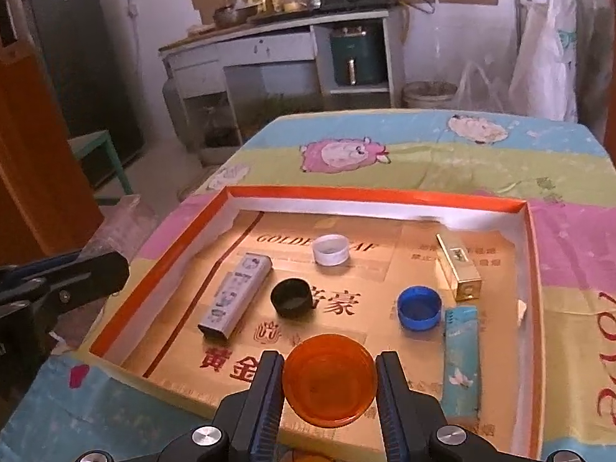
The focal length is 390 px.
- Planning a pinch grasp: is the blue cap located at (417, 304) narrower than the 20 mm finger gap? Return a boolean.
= False
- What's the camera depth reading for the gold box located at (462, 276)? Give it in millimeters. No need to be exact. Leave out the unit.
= 255
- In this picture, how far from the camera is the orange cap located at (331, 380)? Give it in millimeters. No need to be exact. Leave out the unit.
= 114
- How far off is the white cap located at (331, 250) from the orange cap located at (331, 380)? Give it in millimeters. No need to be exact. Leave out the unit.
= 206
